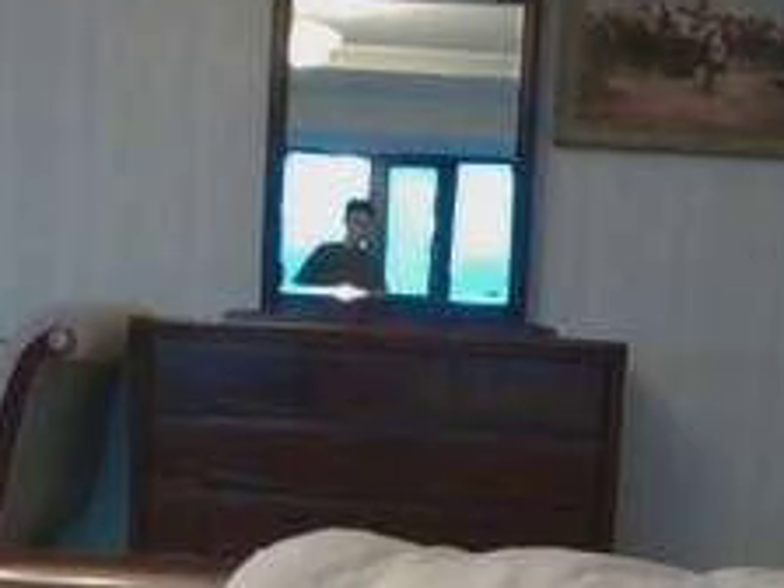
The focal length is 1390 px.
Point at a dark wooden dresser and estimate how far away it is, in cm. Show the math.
Position in the image: (274, 428)
Edges: (131, 439), (617, 439)
Size in the image = 617 − 131 = 486 px
True size ≈ 113.2 cm
Depth = focal length × true size ÷ size in the image = 1390 × 113.2 ÷ 486 = 323.8 cm
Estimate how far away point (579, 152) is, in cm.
365.3
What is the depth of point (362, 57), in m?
3.581
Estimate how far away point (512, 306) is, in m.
3.663
